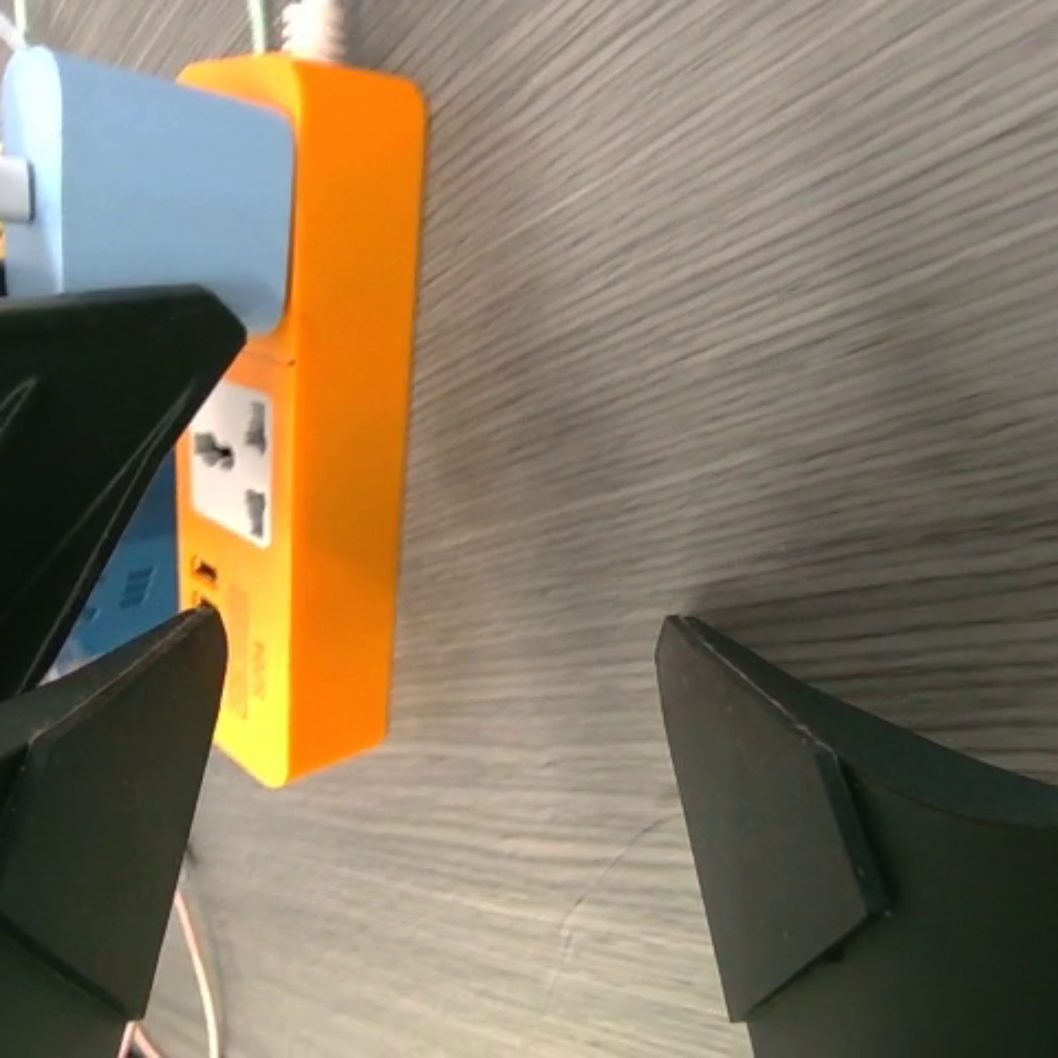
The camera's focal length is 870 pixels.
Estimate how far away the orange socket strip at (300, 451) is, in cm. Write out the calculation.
Actual size ≈ 14.8 cm
Edge pixels: (299, 774), (303, 63)
Size in pixels = √((303 - 299)² + (774 - 63)²) = 711 px
Distance from the camera = focal length · actual size / size in pixels = 870 · 14.8 / 711 = 18.1 cm
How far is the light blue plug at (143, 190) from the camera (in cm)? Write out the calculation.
Actual size ≈ 4.2 cm
Edge pixels: (33, 172), (289, 214)
Size in pixels = √((289 - 33)² + (214 - 172)²) = 259 px
Distance from the camera = focal length · actual size / size in pixels = 870 · 4.2 / 259 = 14.1 cm
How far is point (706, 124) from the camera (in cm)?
13.3
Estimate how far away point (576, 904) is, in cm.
18.2
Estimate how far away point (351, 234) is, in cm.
16.7
